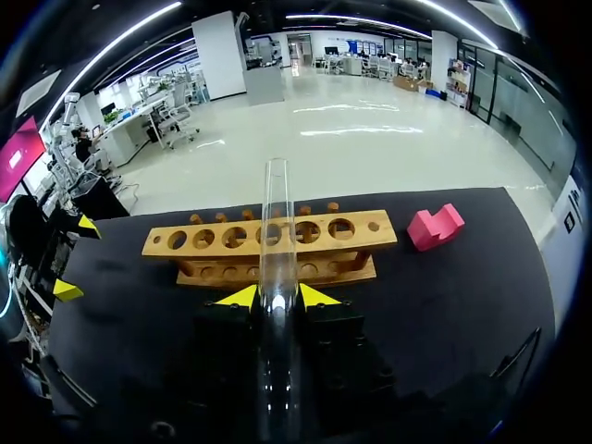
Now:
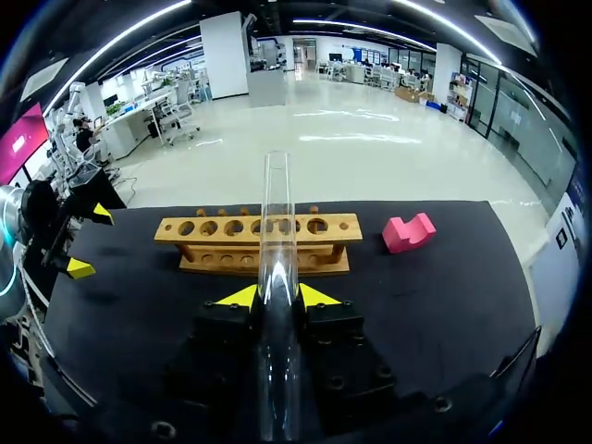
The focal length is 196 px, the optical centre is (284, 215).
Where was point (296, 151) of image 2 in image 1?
[299, 146]
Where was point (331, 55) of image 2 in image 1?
[327, 49]
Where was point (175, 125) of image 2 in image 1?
[174, 128]
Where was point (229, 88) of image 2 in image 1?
[227, 88]
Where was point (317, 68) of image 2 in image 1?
[314, 63]
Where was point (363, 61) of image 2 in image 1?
[359, 53]
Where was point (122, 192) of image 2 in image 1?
[124, 200]
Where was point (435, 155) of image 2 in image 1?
[439, 143]
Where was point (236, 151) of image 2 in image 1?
[237, 150]
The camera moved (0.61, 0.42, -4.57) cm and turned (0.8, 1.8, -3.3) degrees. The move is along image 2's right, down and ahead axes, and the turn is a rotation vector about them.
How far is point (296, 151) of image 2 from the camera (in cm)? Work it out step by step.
Match in image 1: (299, 146)
Lens distortion: small
With the camera's turn undone = (299, 146) rotated by (-0.8, -1.8, 3.3) degrees = (297, 150)
Shift in x = 297 - 296 = 1 px, too small to triangulate
Depth: about 209.3 cm
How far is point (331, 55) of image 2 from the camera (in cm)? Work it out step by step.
Match in image 1: (327, 49)
Lens distortion: too large to triangulate
Depth: about 466.5 cm
